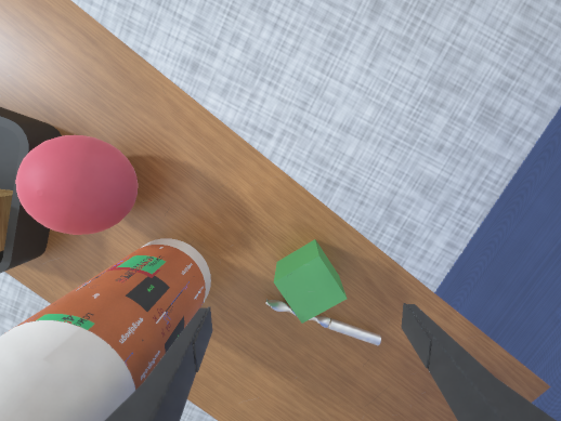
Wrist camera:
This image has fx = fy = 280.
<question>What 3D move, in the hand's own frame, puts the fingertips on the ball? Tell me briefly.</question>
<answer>13.1 centimeters to the left, 6.4 centimeters up and 3.2 centimeters forward to get there.</answer>
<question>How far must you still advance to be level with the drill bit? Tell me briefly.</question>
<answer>7.2 centimeters from the fingertips.</answer>
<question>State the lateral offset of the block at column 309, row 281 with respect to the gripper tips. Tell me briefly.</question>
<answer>Estimate: 0.6 centimeters to the right.</answer>
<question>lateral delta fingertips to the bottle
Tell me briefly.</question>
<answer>From here, 9.2 centimeters to the left.</answer>
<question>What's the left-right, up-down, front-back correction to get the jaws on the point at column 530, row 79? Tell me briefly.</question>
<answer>Should be 16.0 centimeters to the right, 12.9 centimeters up and 8.5 centimeters forward.</answer>
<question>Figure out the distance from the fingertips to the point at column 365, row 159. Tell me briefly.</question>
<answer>Around 12.4 centimeters, I'd say.</answer>
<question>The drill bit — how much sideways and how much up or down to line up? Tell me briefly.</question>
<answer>Roughly 2.8 centimeters to the right and 5.8 centimeters down.</answer>
